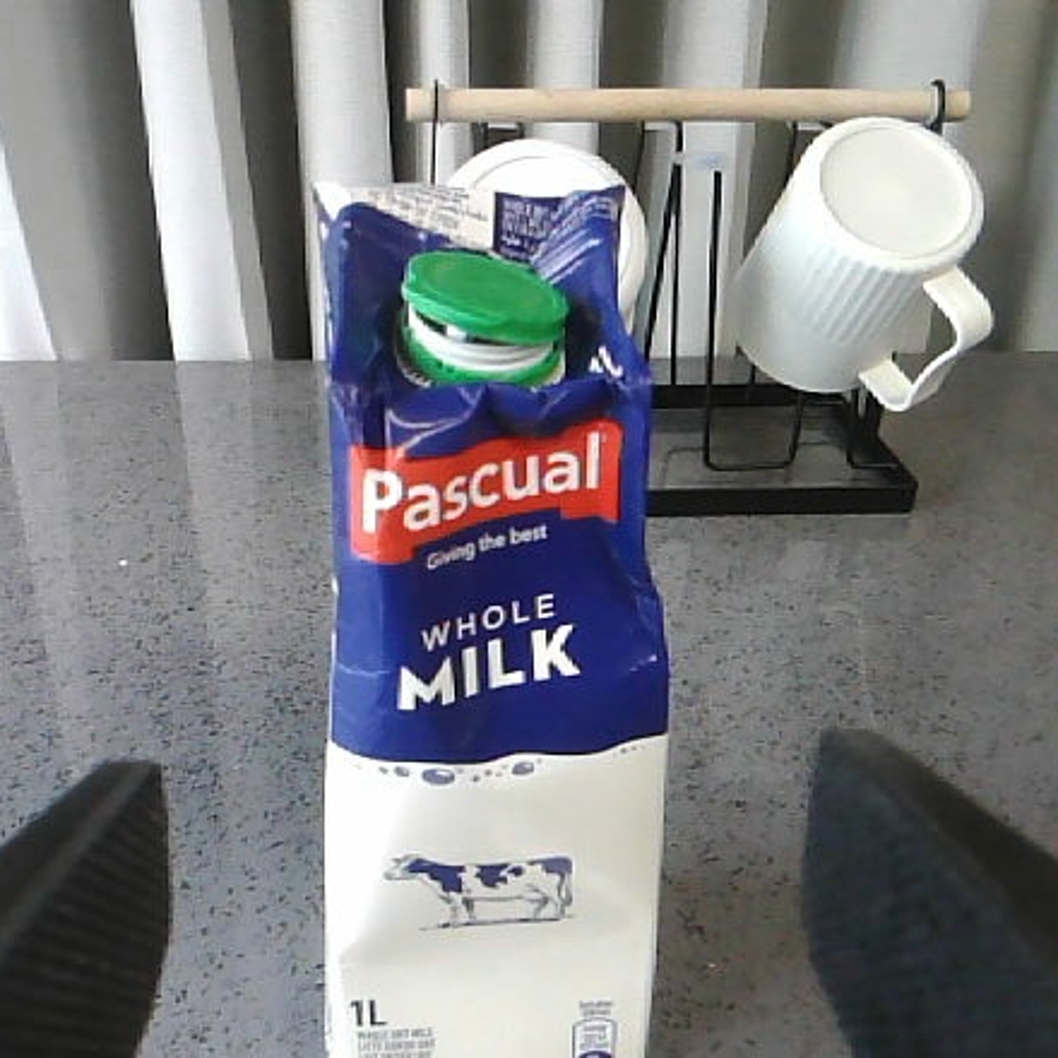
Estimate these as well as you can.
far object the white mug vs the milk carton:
The white mug
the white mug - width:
0.099m
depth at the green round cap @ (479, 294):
0.208m
